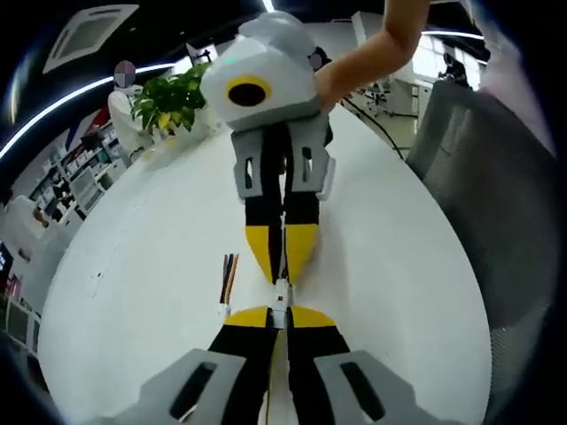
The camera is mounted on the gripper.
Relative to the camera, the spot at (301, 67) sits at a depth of 9.1 centimeters.
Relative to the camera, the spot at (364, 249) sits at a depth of 18.0 centimeters.
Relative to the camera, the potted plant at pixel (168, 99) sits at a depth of 43.9 centimeters.
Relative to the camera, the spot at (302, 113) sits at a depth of 12.7 centimeters.
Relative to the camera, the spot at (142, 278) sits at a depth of 21.2 centimeters.
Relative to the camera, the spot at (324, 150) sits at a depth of 13.0 centimeters.
